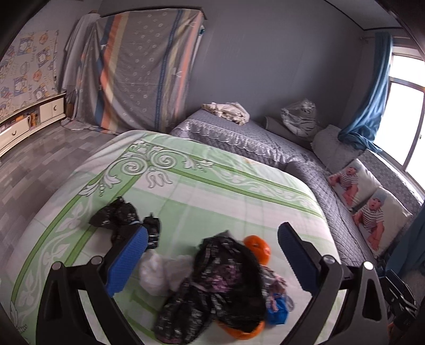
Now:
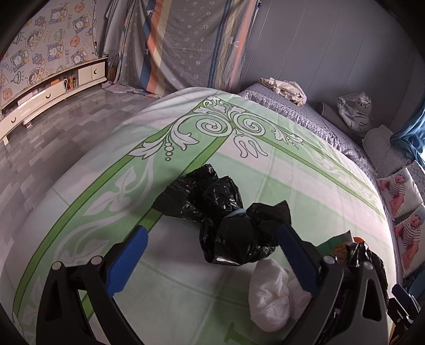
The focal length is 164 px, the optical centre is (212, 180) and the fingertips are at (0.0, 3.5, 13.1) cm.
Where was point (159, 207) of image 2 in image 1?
[92, 223]
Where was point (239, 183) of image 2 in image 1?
[141, 206]
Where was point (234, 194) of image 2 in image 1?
[132, 213]
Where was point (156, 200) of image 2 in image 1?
[90, 219]
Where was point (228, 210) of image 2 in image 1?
[128, 221]
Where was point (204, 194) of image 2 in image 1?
[115, 214]
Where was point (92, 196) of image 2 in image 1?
[59, 221]
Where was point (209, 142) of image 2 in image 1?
[128, 180]
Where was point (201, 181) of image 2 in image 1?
[115, 207]
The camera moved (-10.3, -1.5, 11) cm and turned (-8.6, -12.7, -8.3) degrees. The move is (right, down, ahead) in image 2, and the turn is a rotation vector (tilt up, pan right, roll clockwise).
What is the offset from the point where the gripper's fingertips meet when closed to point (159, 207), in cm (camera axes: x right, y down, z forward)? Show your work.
In image 1: (92, 223)
Lens distortion: too large to triangulate
Depth ≈ 14.1 cm
Right of the camera ≈ -4.8 cm
Down from the camera ≈ 2.4 cm
From the fingertips = (right, down, depth) - fingertips = (-4.8, 2.4, 14.1) - (0.0, 3.5, 13.1) = (-4.8, -1.1, 1.0) cm
Would closing now pinch that exact spot? maybe
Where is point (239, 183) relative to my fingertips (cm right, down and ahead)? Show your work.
In image 1: (141, 206)
Lens distortion: too large to triangulate
Depth ≈ 21.3 cm
Right of the camera = (x - centre x) × depth / focal length = (239 - 212) × 21.3 / 164 = 3.5 cm
Down from the camera = (y - centre y) × depth / focal length = (183 - 180) × 21.3 / 164 = 0.4 cm
From the fingertips = (right, down, depth) - fingertips = (3.5, 0.4, 21.3) - (0.0, 3.5, 13.1) = (3.5, -3.1, 8.2) cm
Would closing now pinch that exact spot? no
